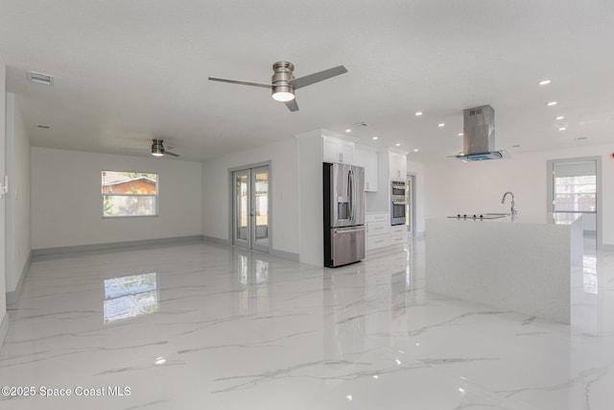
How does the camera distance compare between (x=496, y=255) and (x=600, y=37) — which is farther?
(x=496, y=255)

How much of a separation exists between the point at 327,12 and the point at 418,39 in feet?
2.86

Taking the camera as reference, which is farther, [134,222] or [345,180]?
[134,222]

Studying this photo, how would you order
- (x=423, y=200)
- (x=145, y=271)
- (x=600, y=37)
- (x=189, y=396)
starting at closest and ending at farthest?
(x=189, y=396) < (x=600, y=37) < (x=145, y=271) < (x=423, y=200)

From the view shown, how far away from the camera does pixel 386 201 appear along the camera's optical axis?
7.32m

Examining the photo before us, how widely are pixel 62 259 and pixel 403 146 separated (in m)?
8.07

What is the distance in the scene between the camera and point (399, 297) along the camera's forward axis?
375 cm

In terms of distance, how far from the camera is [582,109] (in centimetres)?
443

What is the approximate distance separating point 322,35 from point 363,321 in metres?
2.65

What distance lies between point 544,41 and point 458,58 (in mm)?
657

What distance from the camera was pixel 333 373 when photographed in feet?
6.82

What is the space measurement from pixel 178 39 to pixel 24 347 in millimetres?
2874

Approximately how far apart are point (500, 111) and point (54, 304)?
6.54 metres

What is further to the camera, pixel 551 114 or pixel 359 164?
pixel 359 164

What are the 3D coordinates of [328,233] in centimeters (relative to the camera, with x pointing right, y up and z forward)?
(39, -52, 543)

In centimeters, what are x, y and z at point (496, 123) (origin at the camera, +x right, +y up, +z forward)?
(331, 143, 521)

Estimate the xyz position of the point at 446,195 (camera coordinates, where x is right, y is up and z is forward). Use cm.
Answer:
(473, 32, 1009)

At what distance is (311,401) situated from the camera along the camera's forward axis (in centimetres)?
179

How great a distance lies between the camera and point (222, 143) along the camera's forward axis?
6.78 metres

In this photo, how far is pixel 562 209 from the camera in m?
7.85

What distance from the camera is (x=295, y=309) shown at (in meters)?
3.33

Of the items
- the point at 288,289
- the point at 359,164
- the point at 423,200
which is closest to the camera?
the point at 288,289

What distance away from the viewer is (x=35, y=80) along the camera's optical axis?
3.27m
